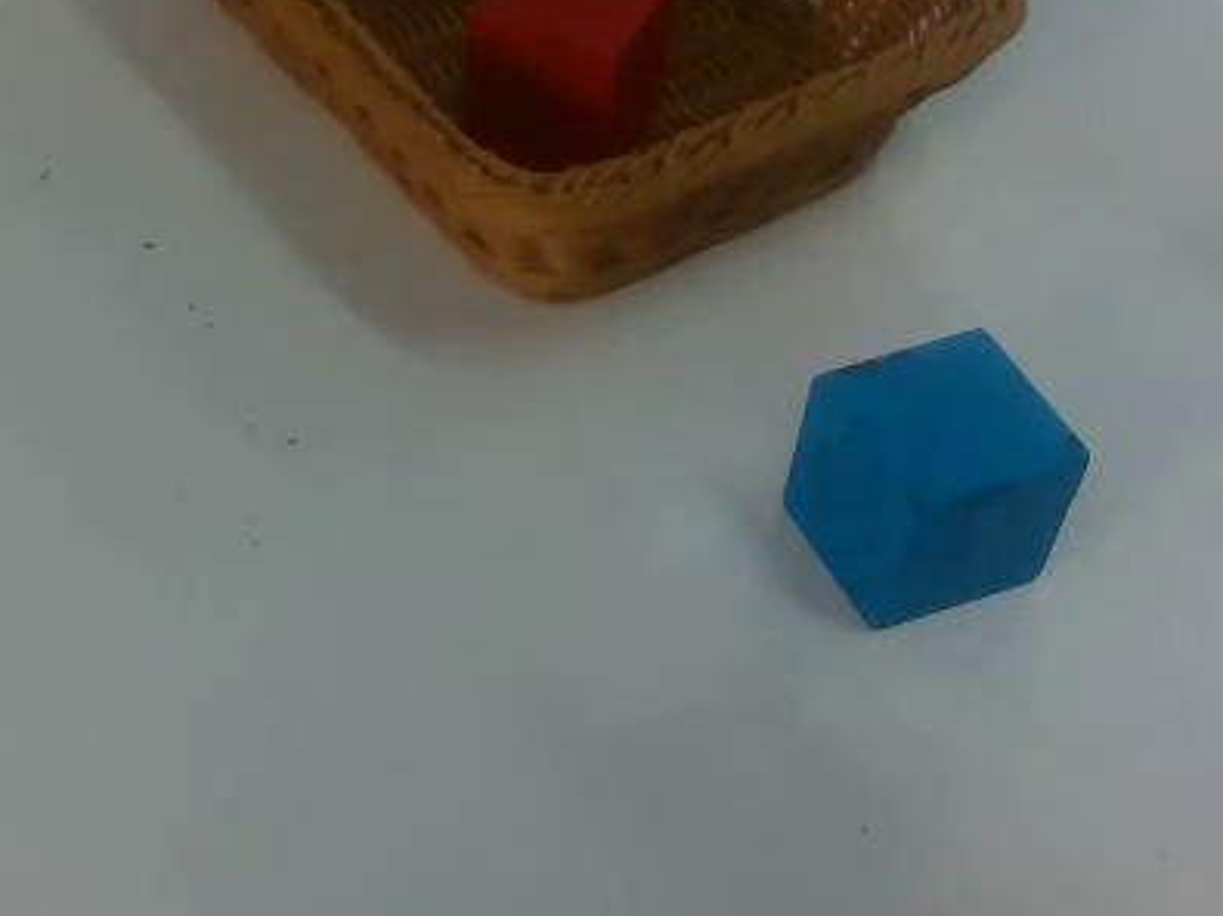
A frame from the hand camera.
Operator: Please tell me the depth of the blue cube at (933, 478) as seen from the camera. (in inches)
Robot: Maybe 18.2 in.
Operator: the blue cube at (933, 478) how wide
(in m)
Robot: My estimate is 0.074 m.
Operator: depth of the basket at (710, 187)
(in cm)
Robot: The depth is 52.7 cm.
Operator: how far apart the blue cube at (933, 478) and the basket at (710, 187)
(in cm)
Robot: About 11.3 cm.
